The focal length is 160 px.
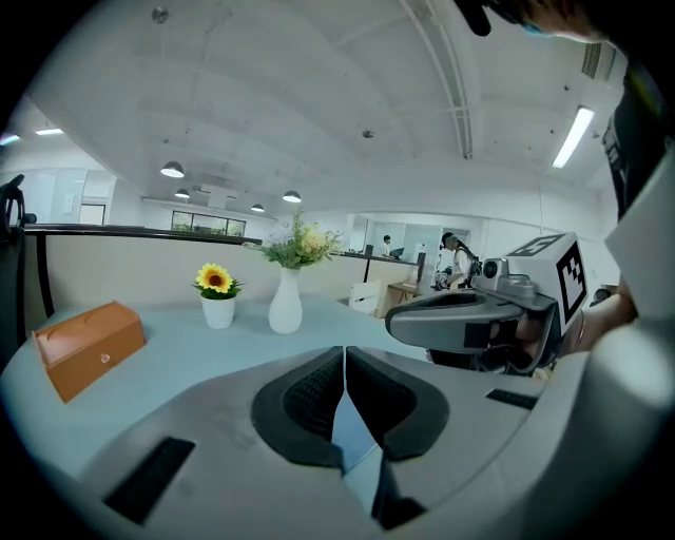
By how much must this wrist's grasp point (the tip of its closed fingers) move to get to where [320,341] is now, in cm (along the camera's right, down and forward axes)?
(-7.0, 16.2, 33.7)

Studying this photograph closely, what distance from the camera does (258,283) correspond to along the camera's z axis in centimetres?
66.6

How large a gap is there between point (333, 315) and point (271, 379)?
610 millimetres

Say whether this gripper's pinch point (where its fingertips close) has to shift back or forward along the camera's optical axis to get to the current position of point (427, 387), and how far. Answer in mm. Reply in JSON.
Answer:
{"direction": "back", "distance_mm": 60}

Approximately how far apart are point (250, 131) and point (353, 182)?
2947 mm

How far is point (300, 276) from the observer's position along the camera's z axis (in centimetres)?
83.8

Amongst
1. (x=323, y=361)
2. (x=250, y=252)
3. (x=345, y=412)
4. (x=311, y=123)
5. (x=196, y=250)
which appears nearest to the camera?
(x=323, y=361)

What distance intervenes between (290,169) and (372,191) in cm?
259.6

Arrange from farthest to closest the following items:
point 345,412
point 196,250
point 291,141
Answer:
point 291,141 → point 196,250 → point 345,412

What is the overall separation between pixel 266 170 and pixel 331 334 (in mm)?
5518

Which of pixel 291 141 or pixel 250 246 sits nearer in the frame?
pixel 250 246

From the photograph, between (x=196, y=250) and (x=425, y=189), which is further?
(x=425, y=189)

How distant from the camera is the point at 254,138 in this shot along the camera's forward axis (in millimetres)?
2934

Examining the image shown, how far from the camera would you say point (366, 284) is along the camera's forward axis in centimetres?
105.6

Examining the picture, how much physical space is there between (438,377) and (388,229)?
5058mm

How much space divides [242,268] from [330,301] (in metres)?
0.46

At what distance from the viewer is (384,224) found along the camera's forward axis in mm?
4805

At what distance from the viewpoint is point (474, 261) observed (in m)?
1.58

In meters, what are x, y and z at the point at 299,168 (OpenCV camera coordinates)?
(-1.243, -2.992, 4.174)

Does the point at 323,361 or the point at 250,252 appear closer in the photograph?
the point at 323,361

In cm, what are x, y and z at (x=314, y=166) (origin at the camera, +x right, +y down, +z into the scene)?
(-77.9, -307.1, 422.7)

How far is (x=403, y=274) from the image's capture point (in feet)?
6.73

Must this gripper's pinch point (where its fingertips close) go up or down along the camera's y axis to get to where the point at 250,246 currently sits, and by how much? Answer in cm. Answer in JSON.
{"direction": "up", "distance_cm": 11.1}

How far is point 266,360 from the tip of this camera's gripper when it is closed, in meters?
0.32

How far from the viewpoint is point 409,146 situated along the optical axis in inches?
112.84

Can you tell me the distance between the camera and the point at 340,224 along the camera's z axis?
4744mm

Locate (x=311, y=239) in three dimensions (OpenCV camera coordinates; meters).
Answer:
(-0.078, -0.078, 0.416)
